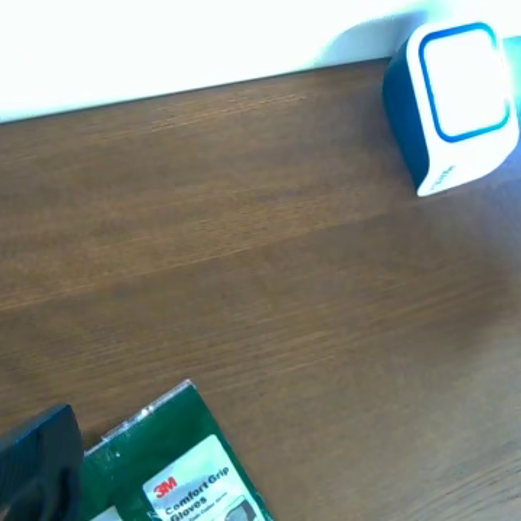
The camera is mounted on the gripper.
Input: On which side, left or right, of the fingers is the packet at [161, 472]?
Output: left
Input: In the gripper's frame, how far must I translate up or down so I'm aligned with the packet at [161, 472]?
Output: down: 21.3 centimeters
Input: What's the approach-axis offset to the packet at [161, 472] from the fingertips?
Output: 16.5 centimeters
